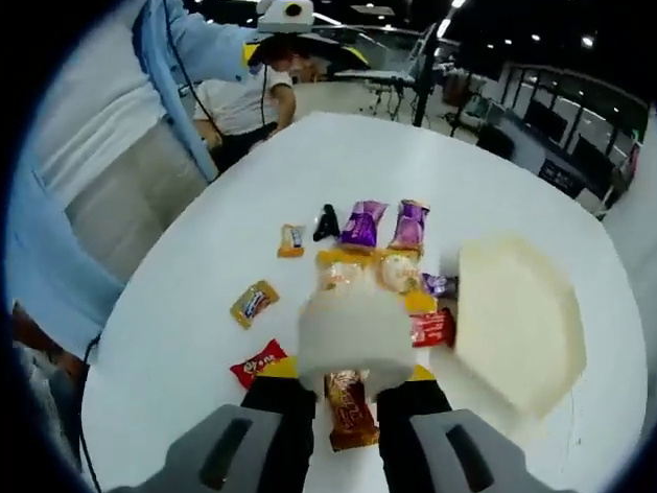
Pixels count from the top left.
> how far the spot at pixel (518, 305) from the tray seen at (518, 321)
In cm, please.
2.1
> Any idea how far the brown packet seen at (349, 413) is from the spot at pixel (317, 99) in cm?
466.7
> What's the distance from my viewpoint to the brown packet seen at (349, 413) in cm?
10.7
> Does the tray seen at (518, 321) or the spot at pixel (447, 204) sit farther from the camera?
spot at pixel (447, 204)
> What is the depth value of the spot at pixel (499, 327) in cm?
15.6
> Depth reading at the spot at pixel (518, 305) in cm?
16.9
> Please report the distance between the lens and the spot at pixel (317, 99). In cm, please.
366.3
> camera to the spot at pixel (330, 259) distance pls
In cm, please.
20.4
